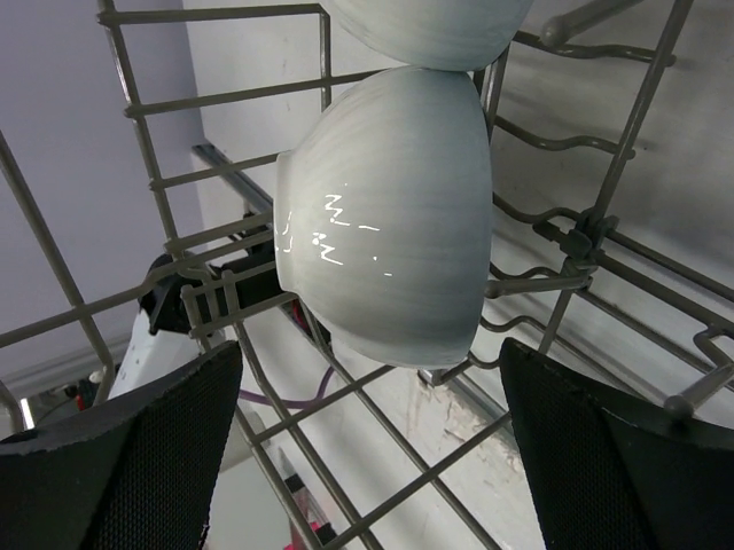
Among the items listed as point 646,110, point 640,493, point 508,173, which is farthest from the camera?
point 508,173

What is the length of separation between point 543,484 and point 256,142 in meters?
0.458

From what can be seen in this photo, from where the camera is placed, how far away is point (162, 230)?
0.735m

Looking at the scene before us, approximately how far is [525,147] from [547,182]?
20 mm

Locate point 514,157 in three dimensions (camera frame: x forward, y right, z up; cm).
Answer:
(22.0, 6.7, 6.1)

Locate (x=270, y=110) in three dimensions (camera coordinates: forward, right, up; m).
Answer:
(0.431, -0.102, 0.165)

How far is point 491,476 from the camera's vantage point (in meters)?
0.321

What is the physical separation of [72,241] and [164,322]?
35.2 centimetres

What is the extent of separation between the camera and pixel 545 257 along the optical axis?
220 millimetres

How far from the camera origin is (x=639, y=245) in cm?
17.4

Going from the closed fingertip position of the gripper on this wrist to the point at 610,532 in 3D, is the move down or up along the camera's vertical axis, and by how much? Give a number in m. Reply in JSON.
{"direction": "down", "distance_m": 0.026}

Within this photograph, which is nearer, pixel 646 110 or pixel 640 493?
pixel 640 493

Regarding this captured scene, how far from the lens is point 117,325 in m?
0.743

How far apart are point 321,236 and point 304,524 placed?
120mm

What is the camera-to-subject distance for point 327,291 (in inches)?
5.83

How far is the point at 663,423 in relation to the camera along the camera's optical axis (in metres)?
0.076

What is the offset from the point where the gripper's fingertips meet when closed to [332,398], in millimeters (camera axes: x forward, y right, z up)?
(91, -22, -44)

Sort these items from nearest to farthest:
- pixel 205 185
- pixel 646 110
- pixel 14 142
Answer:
1. pixel 646 110
2. pixel 14 142
3. pixel 205 185

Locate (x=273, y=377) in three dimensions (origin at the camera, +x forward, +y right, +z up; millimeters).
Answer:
(731, -167, -155)

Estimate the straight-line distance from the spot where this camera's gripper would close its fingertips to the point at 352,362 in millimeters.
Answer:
311

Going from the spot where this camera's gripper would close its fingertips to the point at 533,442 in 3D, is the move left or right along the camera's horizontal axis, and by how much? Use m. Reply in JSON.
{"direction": "right", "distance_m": 0.042}

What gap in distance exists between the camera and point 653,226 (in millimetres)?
175

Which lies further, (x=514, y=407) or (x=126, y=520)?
(x=514, y=407)

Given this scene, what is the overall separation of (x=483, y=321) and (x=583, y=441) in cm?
17.9

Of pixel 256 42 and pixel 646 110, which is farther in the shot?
pixel 256 42

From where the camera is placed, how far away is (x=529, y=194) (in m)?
0.218

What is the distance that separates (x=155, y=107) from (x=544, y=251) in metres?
0.180
